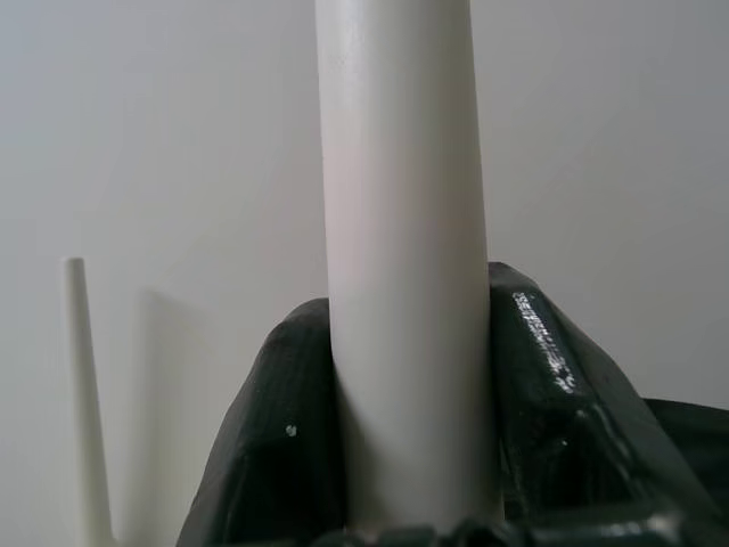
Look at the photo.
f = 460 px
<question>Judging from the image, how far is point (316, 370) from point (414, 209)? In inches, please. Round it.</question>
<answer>About 1 inch.</answer>
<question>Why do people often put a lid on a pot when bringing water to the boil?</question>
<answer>A lid traps heat and steam, so the water boils sooner.</answer>
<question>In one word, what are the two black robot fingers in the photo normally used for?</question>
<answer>Gripping</answer>
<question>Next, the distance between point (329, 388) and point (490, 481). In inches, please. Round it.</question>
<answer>About 1 inch.</answer>
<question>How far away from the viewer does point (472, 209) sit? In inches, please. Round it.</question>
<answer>About 3 inches.</answer>
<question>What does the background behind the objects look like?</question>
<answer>A plain, pale grey surface</answer>
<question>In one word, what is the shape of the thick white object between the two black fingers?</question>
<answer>Cylinder</answer>
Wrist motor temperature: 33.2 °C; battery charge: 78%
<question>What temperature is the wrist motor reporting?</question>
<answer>The wrist motor is reporting 33.2 °C.</answer>
